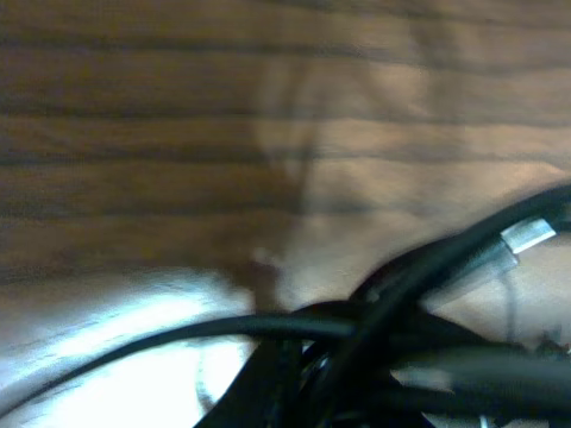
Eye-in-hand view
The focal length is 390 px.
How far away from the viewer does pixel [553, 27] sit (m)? Pixel [553, 27] has a depth from the camera of 0.146 metres.
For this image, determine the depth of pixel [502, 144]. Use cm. Relative to the camera, pixel [502, 144] sits at a depth of 15.0 centimetres.
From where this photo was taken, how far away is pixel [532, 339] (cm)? From the lens, pixel [532, 339] is about 19.5 centimetres away.
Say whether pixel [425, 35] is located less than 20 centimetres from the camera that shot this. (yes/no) yes
